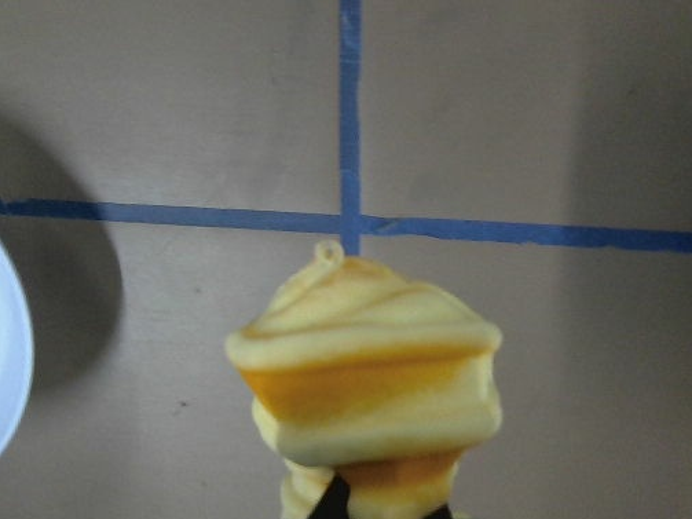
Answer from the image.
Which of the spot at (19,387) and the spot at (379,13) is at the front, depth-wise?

the spot at (379,13)

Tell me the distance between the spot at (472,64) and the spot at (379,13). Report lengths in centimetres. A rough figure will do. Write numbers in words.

five centimetres

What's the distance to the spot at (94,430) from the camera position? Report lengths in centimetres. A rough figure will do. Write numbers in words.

thirty-eight centimetres

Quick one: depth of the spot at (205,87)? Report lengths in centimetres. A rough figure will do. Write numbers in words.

thirty-one centimetres

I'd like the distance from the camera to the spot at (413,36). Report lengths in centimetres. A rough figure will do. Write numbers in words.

twenty-nine centimetres

